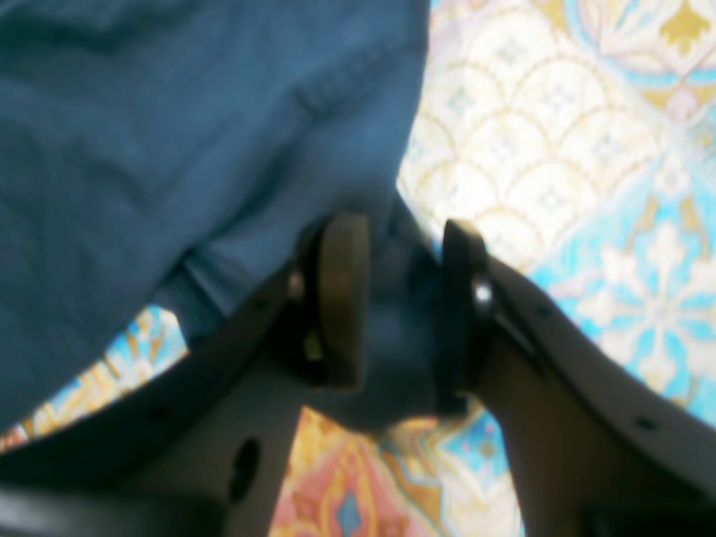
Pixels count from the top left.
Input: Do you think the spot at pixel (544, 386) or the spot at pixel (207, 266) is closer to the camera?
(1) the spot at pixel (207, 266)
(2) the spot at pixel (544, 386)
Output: 2
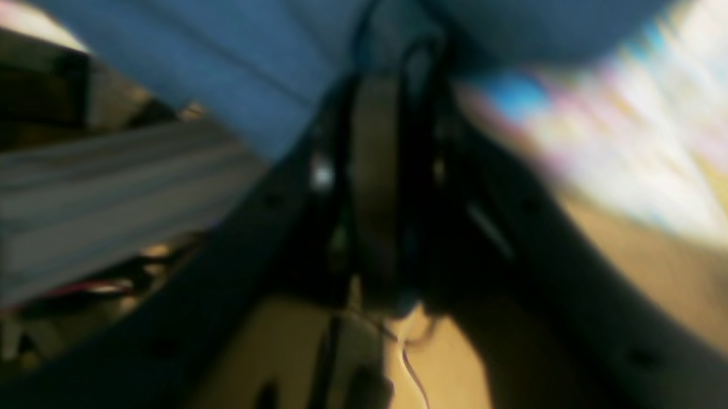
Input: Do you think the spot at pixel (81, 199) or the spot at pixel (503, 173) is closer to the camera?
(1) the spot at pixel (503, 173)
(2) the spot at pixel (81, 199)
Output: 1
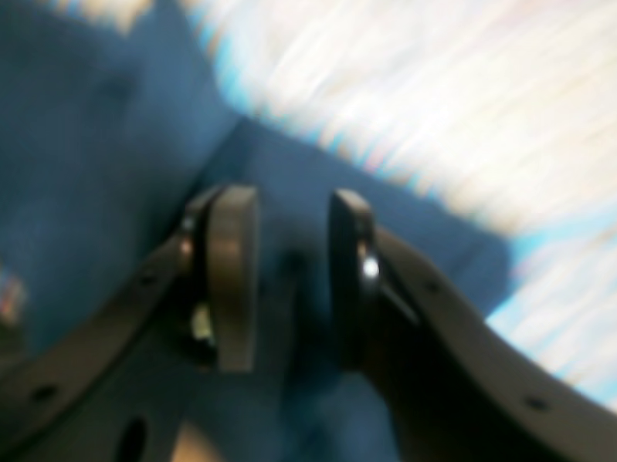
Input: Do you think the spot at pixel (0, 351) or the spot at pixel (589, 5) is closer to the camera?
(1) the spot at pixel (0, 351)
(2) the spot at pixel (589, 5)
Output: 2
